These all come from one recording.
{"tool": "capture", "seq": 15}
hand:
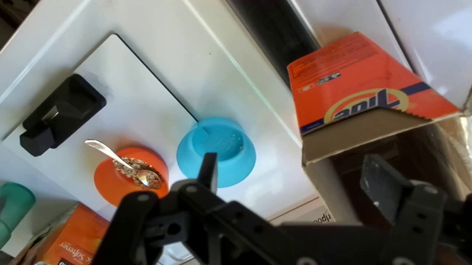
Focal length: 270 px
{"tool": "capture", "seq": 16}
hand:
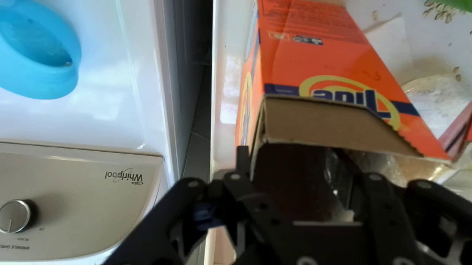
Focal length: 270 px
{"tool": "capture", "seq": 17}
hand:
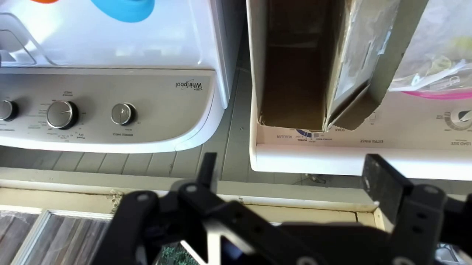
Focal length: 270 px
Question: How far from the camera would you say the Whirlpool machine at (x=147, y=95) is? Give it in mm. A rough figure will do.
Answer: It's about 631 mm away.

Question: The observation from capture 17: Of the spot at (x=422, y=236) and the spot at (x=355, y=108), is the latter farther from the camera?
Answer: yes

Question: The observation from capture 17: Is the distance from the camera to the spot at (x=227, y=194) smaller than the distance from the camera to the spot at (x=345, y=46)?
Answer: no

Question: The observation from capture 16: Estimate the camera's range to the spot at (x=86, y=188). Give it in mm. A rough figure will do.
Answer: 448 mm or so.

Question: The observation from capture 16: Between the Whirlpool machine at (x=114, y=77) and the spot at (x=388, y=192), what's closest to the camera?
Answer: That would be the spot at (x=388, y=192).

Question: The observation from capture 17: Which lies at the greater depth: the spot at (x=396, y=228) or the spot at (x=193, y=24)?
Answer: The farther one is the spot at (x=193, y=24).

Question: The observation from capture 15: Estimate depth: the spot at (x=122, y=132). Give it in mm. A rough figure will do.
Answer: Maybe 446 mm.

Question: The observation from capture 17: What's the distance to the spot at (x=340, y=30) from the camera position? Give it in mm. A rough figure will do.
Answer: Looks like 326 mm.

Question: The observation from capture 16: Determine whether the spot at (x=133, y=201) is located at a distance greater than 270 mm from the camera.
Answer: yes

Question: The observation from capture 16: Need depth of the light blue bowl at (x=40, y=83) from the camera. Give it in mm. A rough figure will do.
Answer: I'd say 351 mm.

